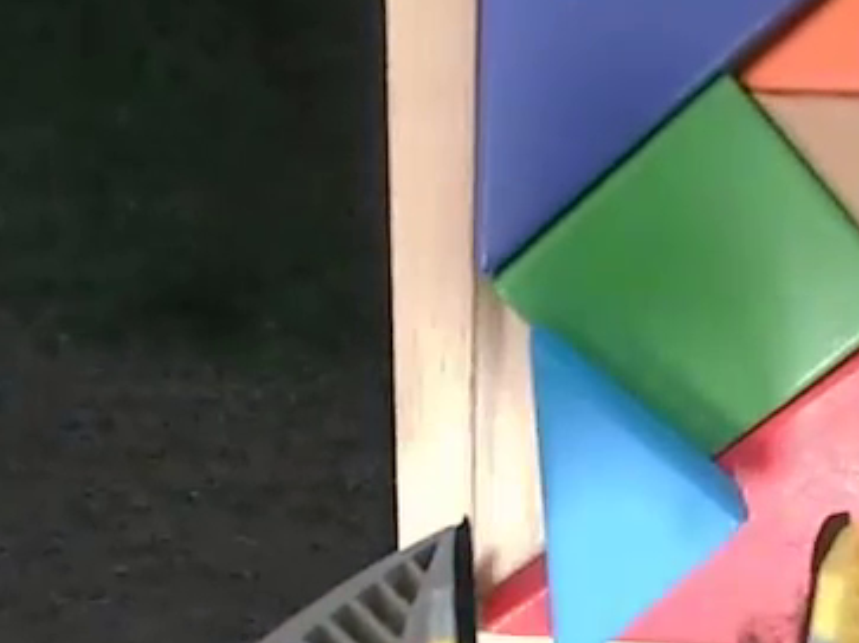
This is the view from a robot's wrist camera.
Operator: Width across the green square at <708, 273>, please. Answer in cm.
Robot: 3 cm
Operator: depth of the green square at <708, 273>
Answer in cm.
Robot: 13 cm
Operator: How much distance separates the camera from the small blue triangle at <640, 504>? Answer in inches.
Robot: 5 in
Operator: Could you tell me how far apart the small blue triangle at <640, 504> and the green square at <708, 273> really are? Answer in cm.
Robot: 3 cm
